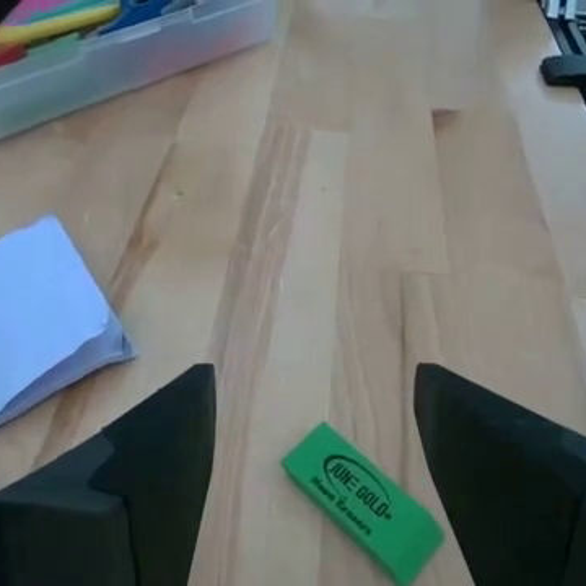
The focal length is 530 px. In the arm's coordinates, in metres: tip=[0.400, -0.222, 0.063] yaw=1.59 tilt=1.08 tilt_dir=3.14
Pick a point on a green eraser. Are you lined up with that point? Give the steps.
Green eraser: pixel (393, 528)
Going straight down, the gripper lands at: (295, 506)
Offset right in the image ≈ 0.027 m
Offset up in the image ≈ -0.009 m
Image right, in the arm's axes = (cos(yaw), sin(yaw)) = (cos(1.59), sin(1.59)) = (-0.019, 1.000)
Image up, in the arm's axes = (-sin(yaw), cos(yaw)) = (-1.000, -0.019)
Move = offset right × image right + offset up × image up = 0.027 × (-0.019, 1.000) + (-0.009) × (-1.000, -0.019) = (0.008, 0.027) m
New position = tip + move = (0.400, -0.222) + (0.008, 0.027) = (0.408, -0.195) m
Distance to move = √(0.008² + 0.027²) = 0.028 m
Lined up (within 0.02 m)? 0.028 ≥ 0.02, so no
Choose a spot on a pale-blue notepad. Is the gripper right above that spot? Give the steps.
Pale-blue notepad: pixel (2, 331)
Going straight down, the gripper lands at: (295, 506)
Offset right in the image ≈ -0.105 m
Offset up in the image ≈ 0.058 m
Image right, in the arm's axes = (cos(yaw), sin(yaw)) = (cos(1.59), sin(1.59)) = (-0.019, 1.000)
Image up, in the arm's axes = (-sin(yaw), cos(yaw)) = (-1.000, -0.019)
Move = offset right × image right + offset up × image up = -0.105 × (-0.019, 1.000) + 0.058 × (-1.000, -0.019) = (-0.056, -0.106) m
New position = tip + move = (0.400, -0.222) + (-0.056, -0.106) = (0.344, -0.328) m
Distance to move = √((-0.056)² + (-0.106)²) = 0.120 m
Lined up (within 0.02 m)? 0.120 ≥ 0.02, so no
